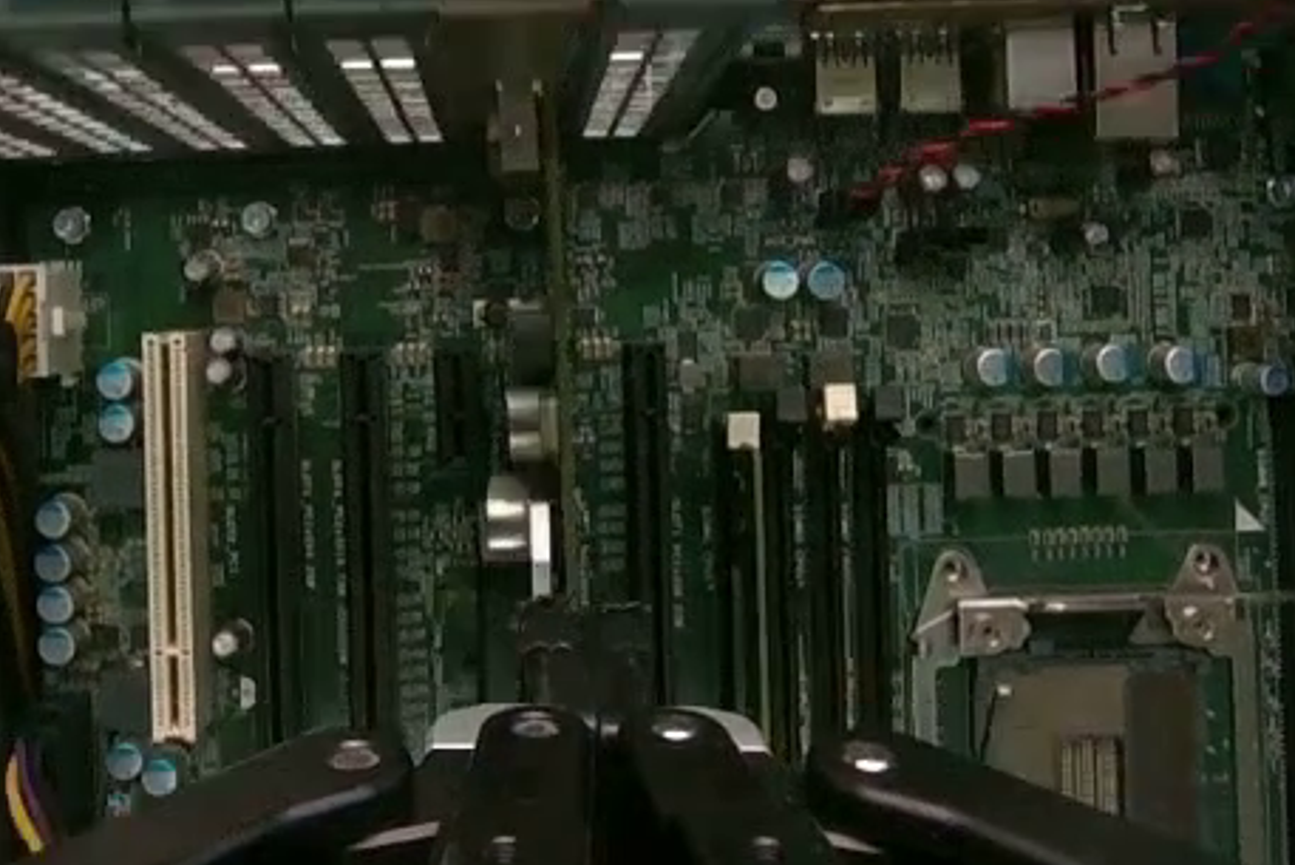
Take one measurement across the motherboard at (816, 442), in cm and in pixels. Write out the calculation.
Physical size ≈ 27.2 cm
Endpoints: (41, 434), (1271, 447)
Size in pixels = √((1271 - 41)² + (447 - 434)²) = 1230 px
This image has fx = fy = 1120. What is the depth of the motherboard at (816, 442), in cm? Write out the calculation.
Depth = focal length · physical size / size in pixels = 1120 · 27.2 / 1230 = 24.8 cm
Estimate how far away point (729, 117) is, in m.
0.25
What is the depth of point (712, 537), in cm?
24.3
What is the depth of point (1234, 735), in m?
0.24
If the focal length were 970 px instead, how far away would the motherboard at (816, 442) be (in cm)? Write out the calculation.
Depth = focal length · physical size / size in pixels = 970 · 27.2 / 1230 = 21.5 cm
